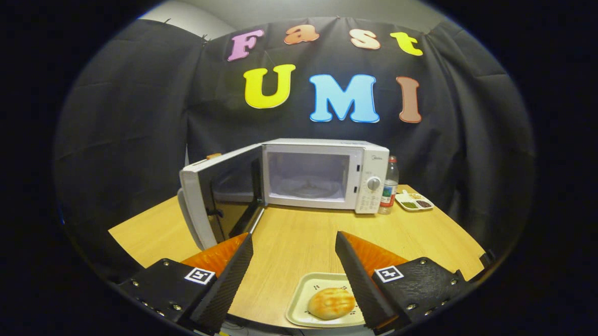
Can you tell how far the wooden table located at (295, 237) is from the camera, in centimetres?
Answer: The depth is 38.3 cm.
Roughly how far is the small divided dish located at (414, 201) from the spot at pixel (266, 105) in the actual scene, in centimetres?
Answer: I'd say 87.3 cm.
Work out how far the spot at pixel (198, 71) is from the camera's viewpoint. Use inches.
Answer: Close to 32.6 in.
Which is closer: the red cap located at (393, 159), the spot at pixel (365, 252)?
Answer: the spot at pixel (365, 252)
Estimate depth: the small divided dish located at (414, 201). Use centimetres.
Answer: Somewhere near 50.6 cm.
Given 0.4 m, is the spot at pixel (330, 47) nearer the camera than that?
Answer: no
